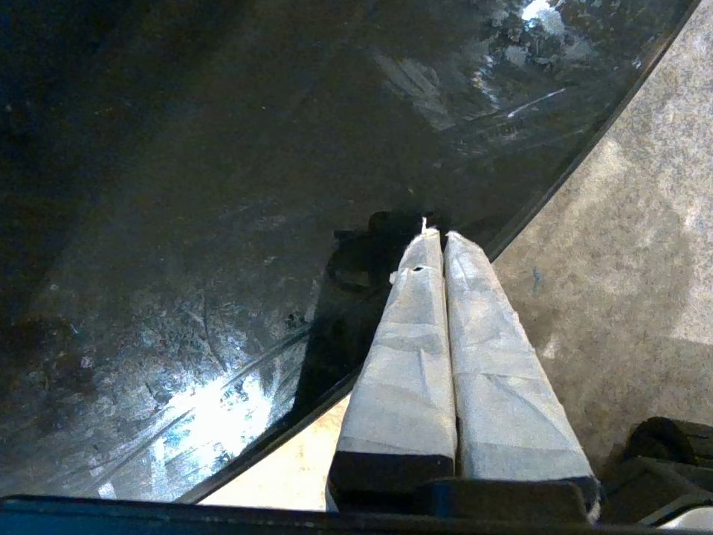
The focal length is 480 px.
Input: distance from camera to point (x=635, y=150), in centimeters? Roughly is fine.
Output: about 55 centimeters
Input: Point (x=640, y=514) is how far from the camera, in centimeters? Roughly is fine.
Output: about 35 centimeters
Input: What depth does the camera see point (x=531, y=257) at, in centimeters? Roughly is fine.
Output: about 56 centimeters
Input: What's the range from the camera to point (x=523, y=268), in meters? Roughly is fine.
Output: about 0.56 meters
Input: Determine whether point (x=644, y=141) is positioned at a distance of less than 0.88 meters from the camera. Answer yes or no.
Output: yes
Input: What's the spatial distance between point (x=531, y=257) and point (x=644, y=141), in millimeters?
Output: about 192 millimeters
